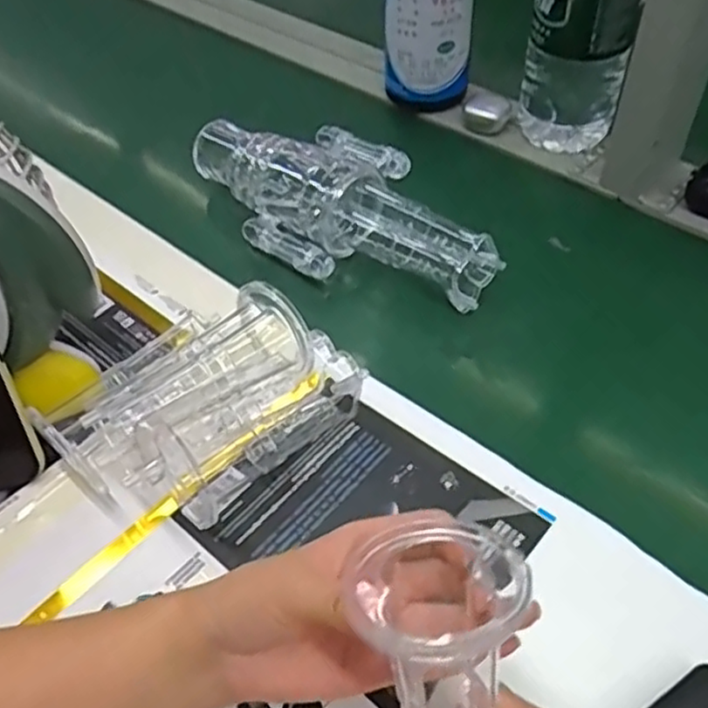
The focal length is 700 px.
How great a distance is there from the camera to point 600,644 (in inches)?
14.24

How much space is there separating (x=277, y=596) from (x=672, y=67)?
475 mm

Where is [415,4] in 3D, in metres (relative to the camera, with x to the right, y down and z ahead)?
(0.056, -0.320, 0.648)

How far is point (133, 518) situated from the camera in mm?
430

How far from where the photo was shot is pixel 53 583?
0.411 meters

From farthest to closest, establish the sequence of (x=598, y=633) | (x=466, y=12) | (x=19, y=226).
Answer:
(x=466, y=12) > (x=19, y=226) > (x=598, y=633)

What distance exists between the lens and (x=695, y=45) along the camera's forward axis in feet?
1.706

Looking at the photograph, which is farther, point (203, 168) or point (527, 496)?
point (203, 168)

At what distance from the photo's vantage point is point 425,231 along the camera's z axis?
21.71 inches

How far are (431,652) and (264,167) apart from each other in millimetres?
468

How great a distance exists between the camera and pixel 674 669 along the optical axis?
1.134ft

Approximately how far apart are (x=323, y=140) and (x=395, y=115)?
152 millimetres

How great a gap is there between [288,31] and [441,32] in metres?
0.785

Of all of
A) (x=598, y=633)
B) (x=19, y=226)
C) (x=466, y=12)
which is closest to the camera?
(x=598, y=633)

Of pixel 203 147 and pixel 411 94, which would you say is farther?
pixel 411 94

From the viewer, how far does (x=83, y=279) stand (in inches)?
18.00

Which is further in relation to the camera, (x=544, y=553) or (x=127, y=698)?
(x=544, y=553)

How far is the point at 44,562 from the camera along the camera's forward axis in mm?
418

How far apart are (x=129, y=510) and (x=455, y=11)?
0.525 m

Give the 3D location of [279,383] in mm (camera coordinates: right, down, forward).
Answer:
(-48, 19, 454)

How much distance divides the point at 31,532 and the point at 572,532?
0.326 m

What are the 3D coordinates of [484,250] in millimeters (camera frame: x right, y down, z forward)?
(99, -78, 535)

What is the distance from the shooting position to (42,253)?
0.435m
